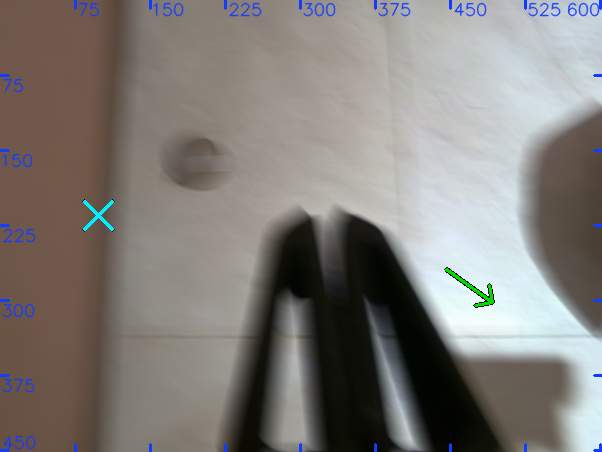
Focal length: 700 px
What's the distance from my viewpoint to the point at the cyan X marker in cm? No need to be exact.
64 centimetres
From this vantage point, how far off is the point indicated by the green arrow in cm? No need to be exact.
71 centimetres
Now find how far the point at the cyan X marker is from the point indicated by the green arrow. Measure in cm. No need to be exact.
39 centimetres
